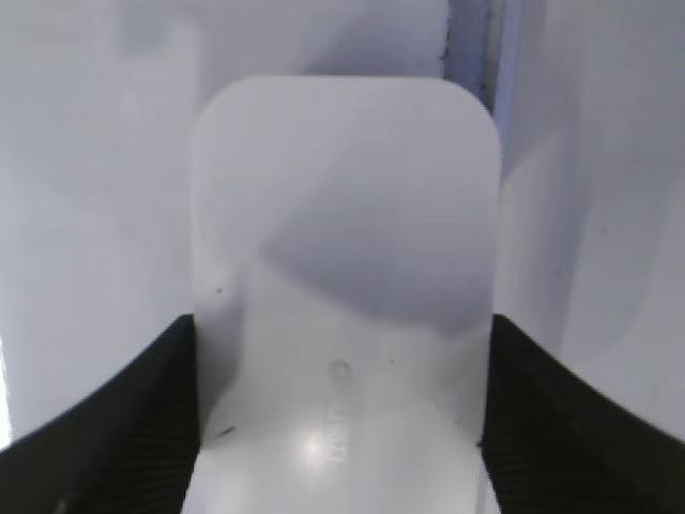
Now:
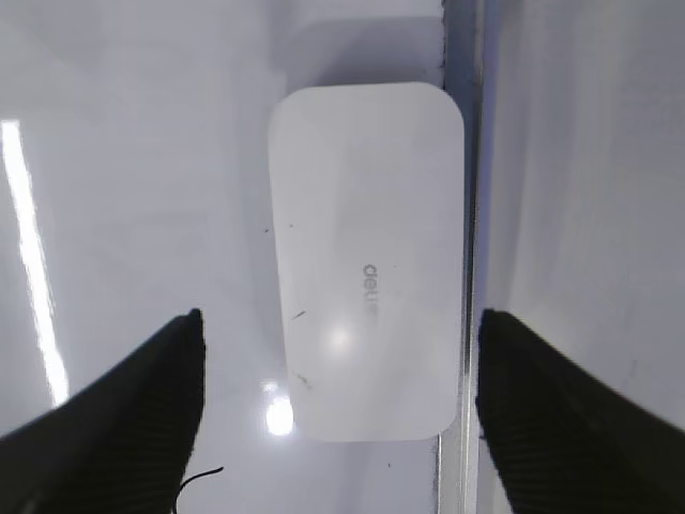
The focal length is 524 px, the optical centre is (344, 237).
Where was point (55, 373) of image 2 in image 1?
out of view
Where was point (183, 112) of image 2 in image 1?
[91, 95]
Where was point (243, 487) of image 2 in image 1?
out of view
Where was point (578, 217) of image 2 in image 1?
[606, 265]
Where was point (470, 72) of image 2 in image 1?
[480, 68]
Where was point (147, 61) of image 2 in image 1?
[44, 21]
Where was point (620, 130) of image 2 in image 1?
[664, 156]
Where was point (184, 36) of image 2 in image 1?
out of view
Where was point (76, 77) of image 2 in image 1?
out of view
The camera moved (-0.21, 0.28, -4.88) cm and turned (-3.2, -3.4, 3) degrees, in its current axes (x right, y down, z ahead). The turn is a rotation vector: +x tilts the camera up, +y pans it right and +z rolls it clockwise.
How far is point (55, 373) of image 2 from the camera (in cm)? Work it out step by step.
In image 1: out of view, so can't triangulate
Depth by eye ≈ 21.9 cm
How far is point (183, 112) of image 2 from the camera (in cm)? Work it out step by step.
In image 1: (91, 95)
Lens distortion: small
Corrected for the turn = (91, 95) rotated by (3.2, 3.4, -3) degrees = (117, 80)
Shift in x = 117 - 183 = -66 px
Pixels from centre = 117 - 344 = -227 px
Depth = (focal length · move right - pixels from centre · move ahead) / shift = (524 · (-0.21) - (-227) · (-4.88)) / (-66) = (-110.04 - 1107.76) / (-66) = -1217.8 / (-66) = 18.5 cm
